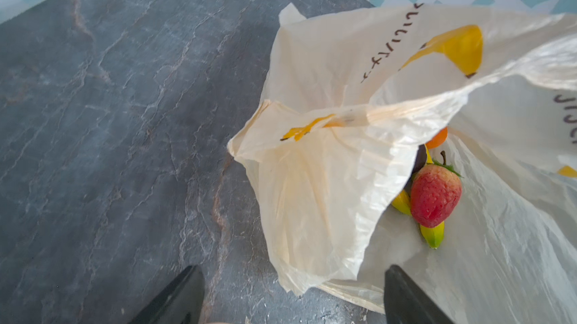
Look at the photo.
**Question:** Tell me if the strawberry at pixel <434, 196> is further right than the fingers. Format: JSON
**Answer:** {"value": true}

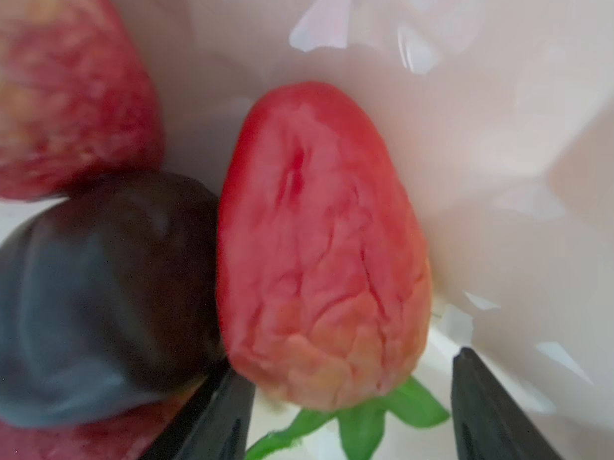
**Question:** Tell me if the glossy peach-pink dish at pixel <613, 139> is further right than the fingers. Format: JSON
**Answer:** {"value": true}

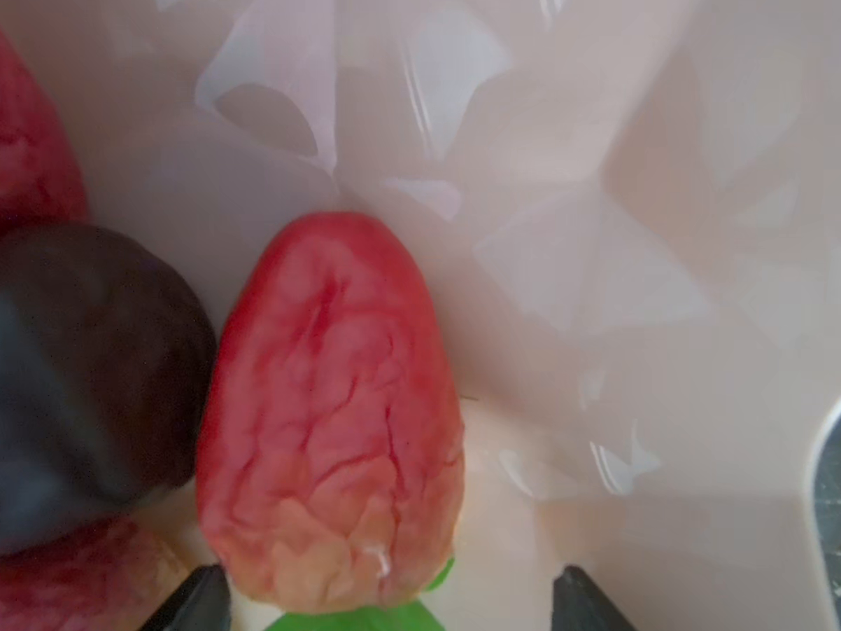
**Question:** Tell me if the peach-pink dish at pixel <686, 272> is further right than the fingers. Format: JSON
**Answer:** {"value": true}

